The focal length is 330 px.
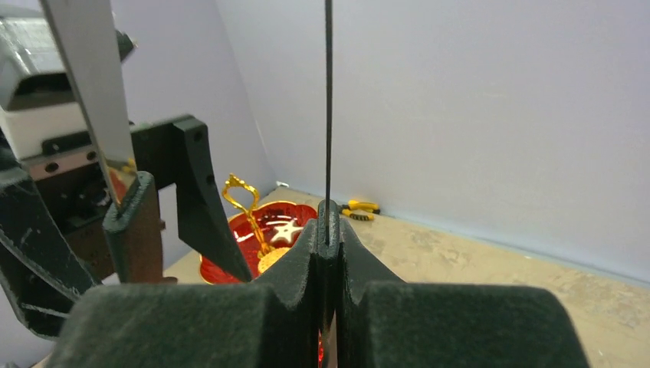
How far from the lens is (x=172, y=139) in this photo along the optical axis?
0.724 feet

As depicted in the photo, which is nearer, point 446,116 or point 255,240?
point 255,240

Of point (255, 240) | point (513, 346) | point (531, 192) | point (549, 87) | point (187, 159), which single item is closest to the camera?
point (513, 346)

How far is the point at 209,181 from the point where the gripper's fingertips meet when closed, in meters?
0.121

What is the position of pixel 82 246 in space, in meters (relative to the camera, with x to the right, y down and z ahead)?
(-0.146, 0.033, 0.193)

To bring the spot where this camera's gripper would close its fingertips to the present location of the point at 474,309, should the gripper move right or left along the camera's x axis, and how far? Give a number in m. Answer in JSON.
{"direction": "right", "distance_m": 0.016}

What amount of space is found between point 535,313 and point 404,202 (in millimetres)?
769

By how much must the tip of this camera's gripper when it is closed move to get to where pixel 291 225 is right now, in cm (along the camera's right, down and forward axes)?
(-5.0, 3.2, 28.8)

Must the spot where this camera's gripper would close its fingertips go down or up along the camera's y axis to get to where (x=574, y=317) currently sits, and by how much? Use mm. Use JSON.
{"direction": "down", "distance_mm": 175}

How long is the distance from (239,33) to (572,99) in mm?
734

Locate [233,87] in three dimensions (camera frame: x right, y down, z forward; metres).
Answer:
(-0.268, -0.278, 0.908)

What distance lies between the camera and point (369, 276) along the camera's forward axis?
0.082 m

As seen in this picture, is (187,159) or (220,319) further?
(187,159)

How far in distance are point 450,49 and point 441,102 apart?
0.301 ft

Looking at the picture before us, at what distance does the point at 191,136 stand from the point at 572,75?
511 mm

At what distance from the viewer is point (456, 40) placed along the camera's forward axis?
537mm

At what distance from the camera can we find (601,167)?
494mm

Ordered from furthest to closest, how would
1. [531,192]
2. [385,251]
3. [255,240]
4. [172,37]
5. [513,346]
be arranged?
[172,37] → [385,251] → [531,192] → [255,240] → [513,346]

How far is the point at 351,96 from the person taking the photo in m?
0.726

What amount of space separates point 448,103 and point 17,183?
59.2 centimetres

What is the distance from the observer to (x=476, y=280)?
0.584 metres

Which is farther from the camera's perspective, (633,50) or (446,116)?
(446,116)

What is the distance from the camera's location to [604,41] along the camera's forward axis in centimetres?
42.5

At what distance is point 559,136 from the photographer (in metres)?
0.509

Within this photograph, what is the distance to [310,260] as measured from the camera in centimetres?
9.4

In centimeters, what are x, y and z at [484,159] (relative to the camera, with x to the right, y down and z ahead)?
(28.0, -5.4, 60.6)

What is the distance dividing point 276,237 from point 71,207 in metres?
0.259
